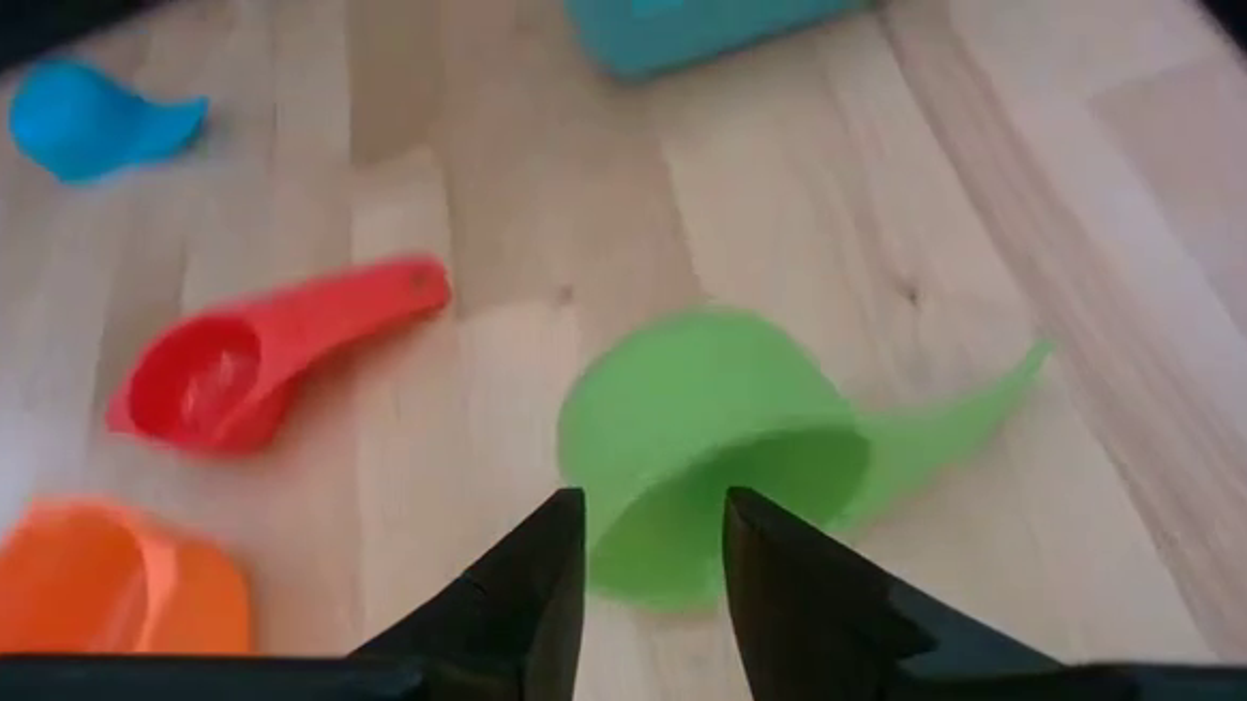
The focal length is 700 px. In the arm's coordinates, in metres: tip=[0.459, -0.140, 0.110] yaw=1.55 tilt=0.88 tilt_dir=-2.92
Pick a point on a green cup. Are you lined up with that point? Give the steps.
Green cup: pixel (705, 410)
Going straight down, the gripper lands at: (730, 631)
Offset right in the image ≈ 0.006 m, ignoring height (the point only appears left of the landing spot because of the viewpoint)
Offset up in the image ≈ 0.033 m
Image right, in the arm's axes = (cos(yaw), sin(yaw)) = (cos(1.55), sin(1.55)) = (0.021, 1.000)
Image up, in the arm's axes = (-sin(yaw), cos(yaw)) = (-1.000, 0.021)
Move = offset right * image right + offset up * image up = 0.006 * (0.021, 1.000) + 0.033 * (-1.000, 0.021) = (-0.033, 0.007) m
Target = tip + move = (0.459, -0.140) + (-0.033, 0.007) = (0.426, -0.133) m
Length of the move = sqrt((-0.033)^2 + 0.007^2) = 0.034 m
Lined up (within 0.02 m)? 0.034 >= 0.02, so no
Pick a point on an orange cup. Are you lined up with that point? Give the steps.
Orange cup: pixel (93, 586)
Going straight down, the gripper lands at: (730, 631)
Offset right in the image ≈ -0.225 m
Offset up in the image ≈ 0.022 m
Image right, in the arm's axes = (cos(yaw), sin(yaw)) = (cos(1.55), sin(1.55)) = (0.021, 1.000)
Image up, in the arm's axes = (-sin(yaw), cos(yaw)) = (-1.000, 0.021)
Move = offset right * image right + offset up * image up = -0.225 * (0.021, 1.000) + 0.022 * (-1.000, 0.021) = (-0.027, -0.225) m
Target = tip + move = (0.459, -0.140) + (-0.027, -0.225) = (0.432, -0.365) m
Length of the move = sqrt((-0.027)^2 + (-0.225)^2) = 0.227 m
Lined up (within 0.02 m)? 0.227 >= 0.02, so no
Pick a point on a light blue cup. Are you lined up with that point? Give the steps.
Light blue cup: pixel (88, 127)
Going straight down, the gripper lands at: (730, 631)
Offset right in the image ≈ -0.316 m
Offset up in the image ≈ 0.272 m
Image right, in the arm's axes = (cos(yaw), sin(yaw)) = (cos(1.55), sin(1.55)) = (0.021, 1.000)
Image up, in the arm's axes = (-sin(yaw), cos(yaw)) = (-1.000, 0.021)
Move = offset right * image right + offset up * image up = -0.316 * (0.021, 1.000) + 0.272 * (-1.000, 0.021) = (-0.279, -0.310) m
Target = tip + move = (0.459, -0.140) + (-0.279, -0.310) = (0.180, -0.450) m
Length of the move = sqrt((-0.279)^2 + (-0.310)^2) = 0.417 m
Lined up (within 0.02 m)? 0.417 >= 0.02, so no
